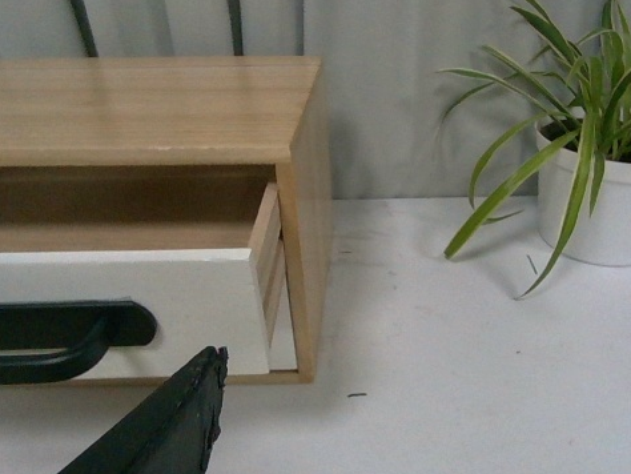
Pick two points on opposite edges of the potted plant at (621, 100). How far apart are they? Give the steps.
Actual size ≈ 27.6 cm
Endpoints: (617, 263), (624, 9)
Size in pixels = √((624 − 617)² + (263 − 9)²) = 254 px
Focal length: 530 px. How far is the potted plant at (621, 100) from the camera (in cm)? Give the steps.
Distance = focal length × actual size ÷ size in pixels = 530 × 27.6 ÷ 254 = 57.6 cm
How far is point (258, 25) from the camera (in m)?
0.57
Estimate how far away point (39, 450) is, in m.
0.38
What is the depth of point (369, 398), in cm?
41.9
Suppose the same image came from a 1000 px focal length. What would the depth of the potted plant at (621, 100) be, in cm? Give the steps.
Distance = focal length × actual size ÷ size in pixels = 1000 × 27.6 ÷ 254 = 108.7 cm
